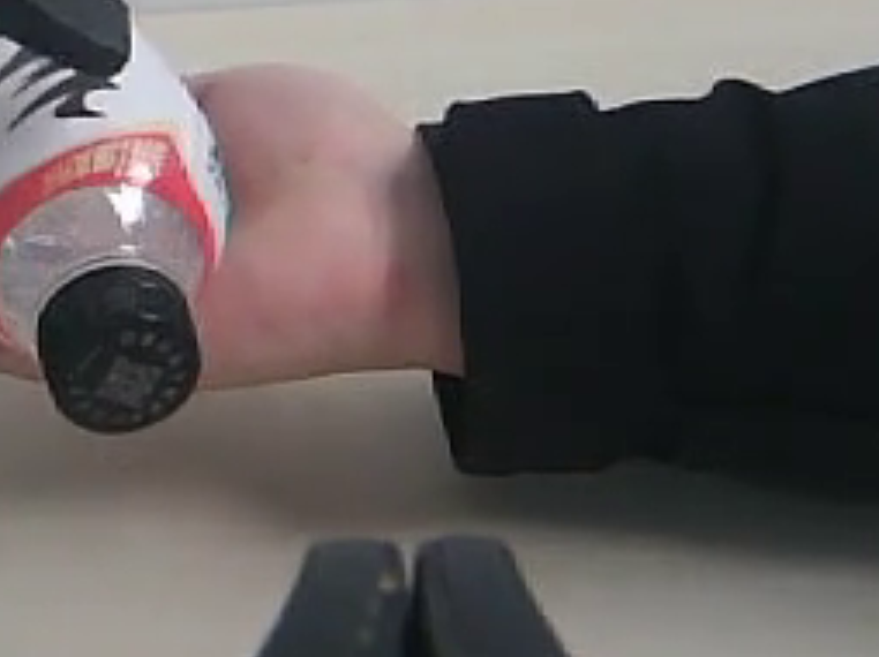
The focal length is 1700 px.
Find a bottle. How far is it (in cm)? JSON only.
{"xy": [67, 167], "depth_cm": 30.8}
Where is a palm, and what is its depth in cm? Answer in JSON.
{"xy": [306, 223], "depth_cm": 37.4}
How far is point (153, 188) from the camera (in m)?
0.32
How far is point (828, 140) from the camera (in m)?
0.37
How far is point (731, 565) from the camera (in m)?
0.40
